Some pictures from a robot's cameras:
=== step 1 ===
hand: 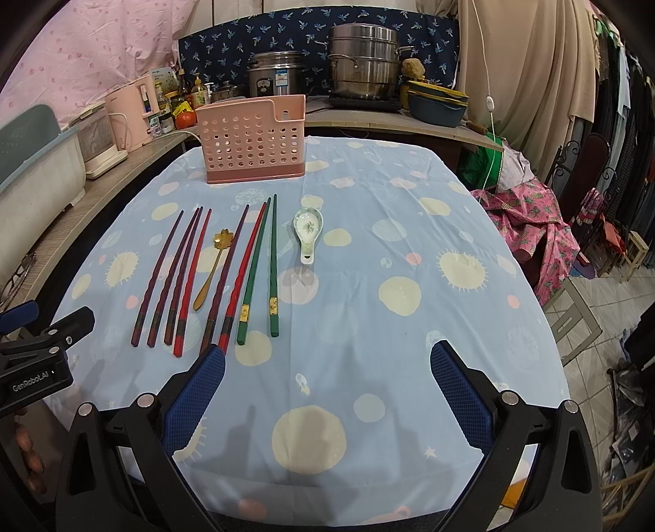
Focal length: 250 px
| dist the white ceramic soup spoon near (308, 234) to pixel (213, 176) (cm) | 24.6 |
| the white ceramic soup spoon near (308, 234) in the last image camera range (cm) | 30.7 |
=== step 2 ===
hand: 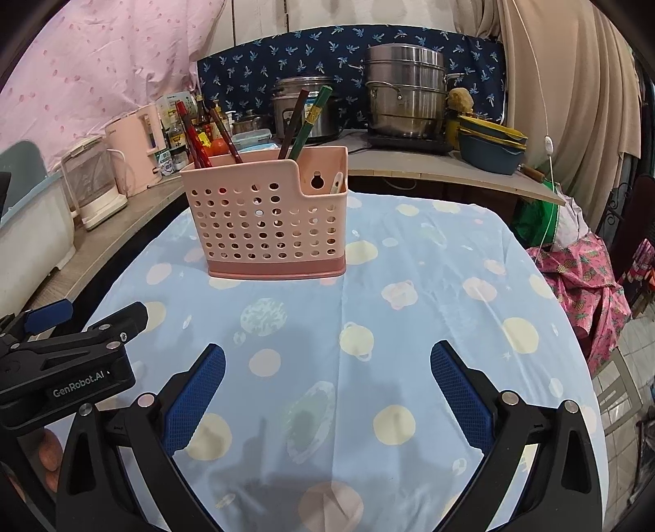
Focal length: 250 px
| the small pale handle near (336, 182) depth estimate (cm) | 28.7 |
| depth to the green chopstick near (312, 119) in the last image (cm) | 19.4 |
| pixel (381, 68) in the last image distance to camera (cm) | 56.5 |
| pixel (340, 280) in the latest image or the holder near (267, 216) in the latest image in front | holder near (267, 216) in the latest image |
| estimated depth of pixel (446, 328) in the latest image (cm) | 23.8 |
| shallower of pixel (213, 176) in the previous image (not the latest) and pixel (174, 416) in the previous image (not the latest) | pixel (174, 416) in the previous image (not the latest) |
